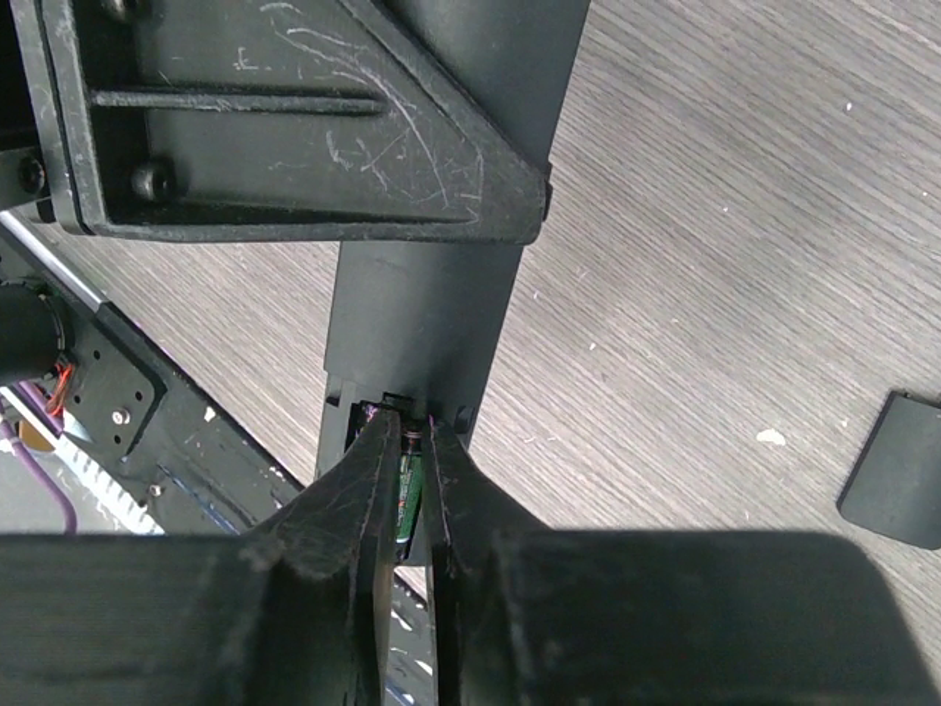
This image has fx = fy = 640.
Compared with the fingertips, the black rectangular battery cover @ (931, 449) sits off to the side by 20 centimetres right.
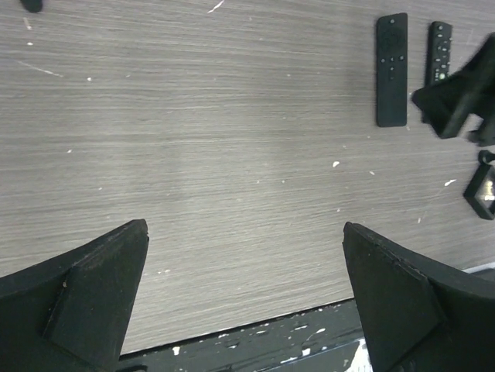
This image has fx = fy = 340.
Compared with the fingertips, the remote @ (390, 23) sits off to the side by 20 centimetres right.
